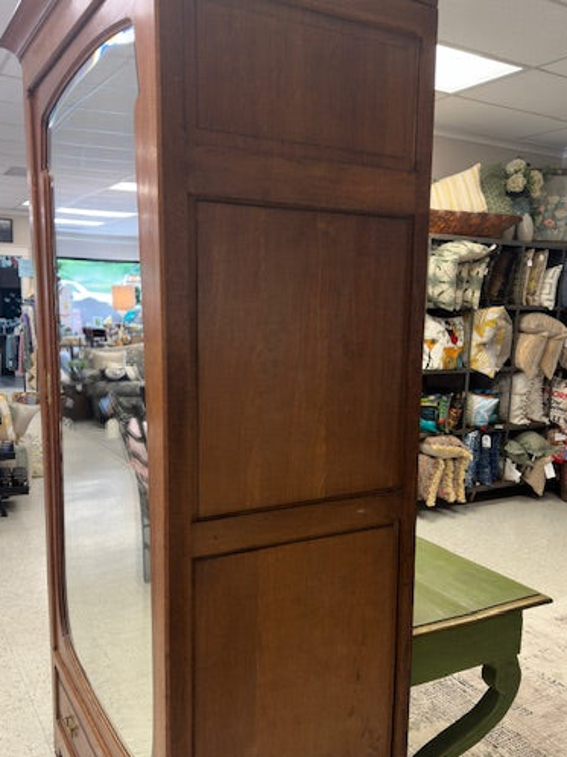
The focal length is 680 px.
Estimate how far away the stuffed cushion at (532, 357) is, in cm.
534.4
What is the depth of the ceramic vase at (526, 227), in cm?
529.3
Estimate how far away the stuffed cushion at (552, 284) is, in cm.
544.1
